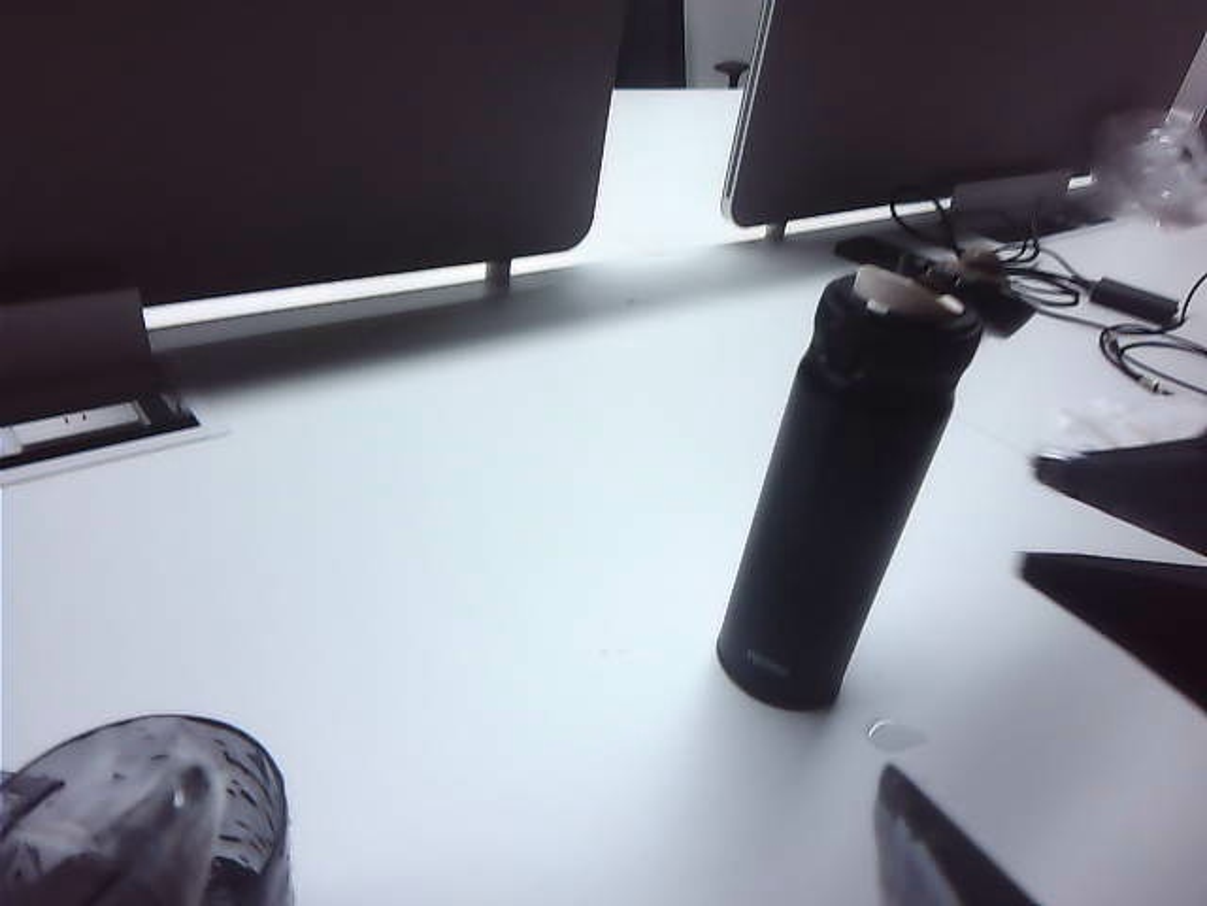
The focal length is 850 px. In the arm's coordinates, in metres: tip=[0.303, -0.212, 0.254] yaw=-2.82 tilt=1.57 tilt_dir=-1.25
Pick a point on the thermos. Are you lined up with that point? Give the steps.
Thermos: at (840, 512)
Spot straight below the gripper: below the picture
Gap right in the picture ≈ 0.111 m
Gap up in the picture ≈ 0.242 m
Picture right, in the arm's axes = (cos(yaw), sin(yaw)) = (cos(-2.82), sin(-2.82)) = (-0.949, -0.316)
Picture up, in the arm's axes = (-sin(yaw), cos(yaw)) = (0.316, -0.949)
Move = gap right × picture right + gap up × picture up = 0.111 × (-0.949, -0.316) + 0.242 × (0.316, -0.949) = (-0.029, -0.265) m
New position = tip + move = (0.303, -0.212) + (-0.029, -0.265) = (0.274, -0.477) m
Distance to move = √((-0.029)² + (-0.265)²) = 0.267 m
Lined up (within 0.02 m)? 0.267 ≥ 0.02, so no
